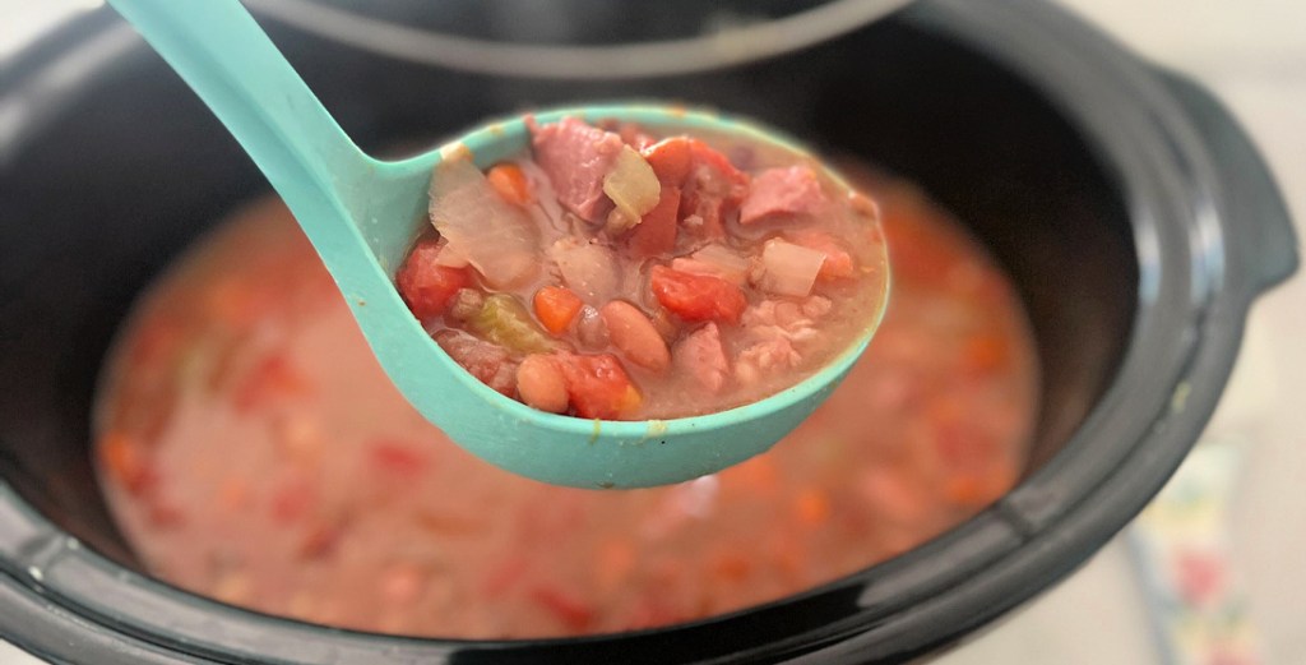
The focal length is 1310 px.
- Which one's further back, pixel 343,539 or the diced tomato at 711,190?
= pixel 343,539
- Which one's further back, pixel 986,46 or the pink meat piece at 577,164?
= pixel 986,46
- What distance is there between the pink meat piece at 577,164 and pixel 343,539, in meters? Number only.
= 0.129
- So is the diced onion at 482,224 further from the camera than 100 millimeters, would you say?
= Yes.
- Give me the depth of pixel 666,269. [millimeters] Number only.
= 239
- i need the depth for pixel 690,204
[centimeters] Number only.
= 24.8
